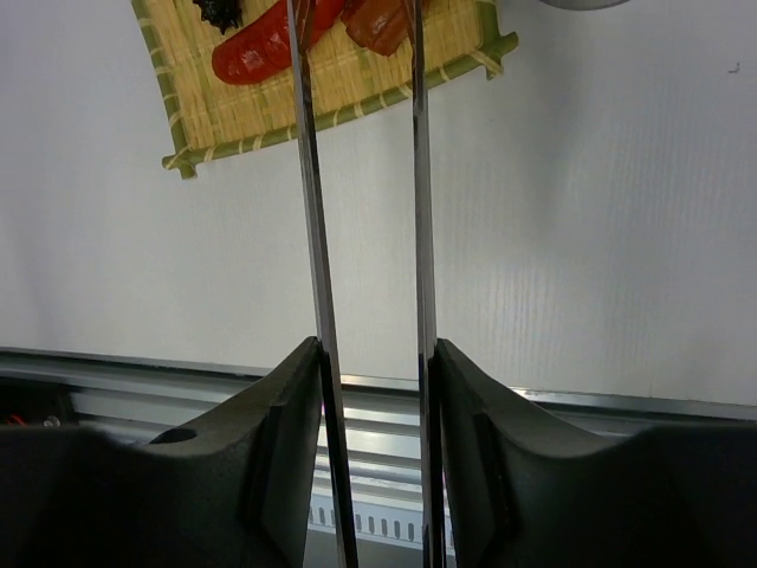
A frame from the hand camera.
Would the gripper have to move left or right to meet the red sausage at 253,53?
Left
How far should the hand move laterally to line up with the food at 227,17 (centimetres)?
8.8 cm left
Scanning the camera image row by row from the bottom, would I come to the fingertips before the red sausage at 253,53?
Yes
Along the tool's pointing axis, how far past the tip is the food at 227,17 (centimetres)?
Around 21.2 cm
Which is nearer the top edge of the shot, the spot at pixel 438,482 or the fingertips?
The fingertips
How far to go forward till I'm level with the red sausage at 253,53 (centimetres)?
Around 18.6 cm
